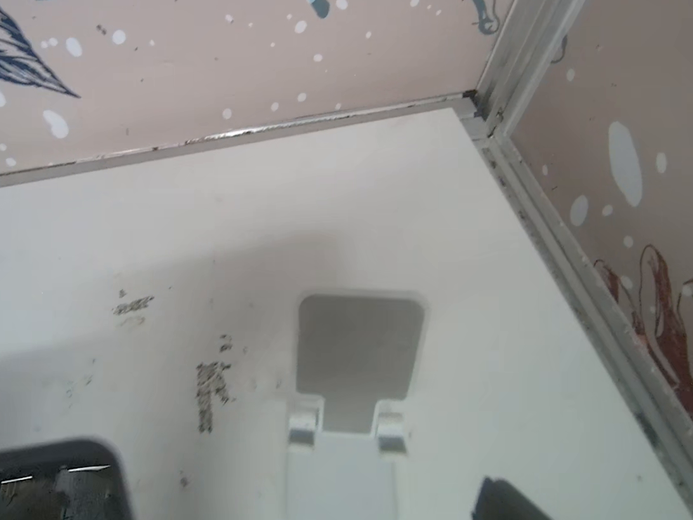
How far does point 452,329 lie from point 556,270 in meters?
0.130

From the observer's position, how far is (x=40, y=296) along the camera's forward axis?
30.6 cm

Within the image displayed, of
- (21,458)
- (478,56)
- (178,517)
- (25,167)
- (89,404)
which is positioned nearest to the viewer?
(21,458)

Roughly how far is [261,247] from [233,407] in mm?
125

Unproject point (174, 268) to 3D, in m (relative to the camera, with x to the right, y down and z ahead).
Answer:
(-0.143, 0.006, 0.335)

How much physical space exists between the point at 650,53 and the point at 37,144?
1.712 feet

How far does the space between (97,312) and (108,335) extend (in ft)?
0.072

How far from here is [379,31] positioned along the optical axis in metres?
0.412

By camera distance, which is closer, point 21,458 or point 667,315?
point 21,458

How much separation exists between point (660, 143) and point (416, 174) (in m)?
0.175

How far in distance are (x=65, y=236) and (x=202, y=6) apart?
216 mm

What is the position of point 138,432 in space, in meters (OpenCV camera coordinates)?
(-0.142, 0.110, 0.272)

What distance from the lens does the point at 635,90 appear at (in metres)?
0.374

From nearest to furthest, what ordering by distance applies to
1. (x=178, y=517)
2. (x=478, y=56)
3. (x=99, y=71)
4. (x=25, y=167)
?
(x=178, y=517), (x=99, y=71), (x=25, y=167), (x=478, y=56)

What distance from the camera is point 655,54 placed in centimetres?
35.4

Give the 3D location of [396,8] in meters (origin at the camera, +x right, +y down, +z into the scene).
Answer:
(0.041, -0.213, 0.399)

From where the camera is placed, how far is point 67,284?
314 mm

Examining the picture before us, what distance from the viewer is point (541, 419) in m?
0.321

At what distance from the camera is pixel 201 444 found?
0.276 m

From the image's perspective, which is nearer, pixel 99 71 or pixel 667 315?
pixel 99 71

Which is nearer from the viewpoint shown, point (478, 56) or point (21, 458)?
point (21, 458)

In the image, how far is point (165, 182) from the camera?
375mm

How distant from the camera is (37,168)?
0.387 meters
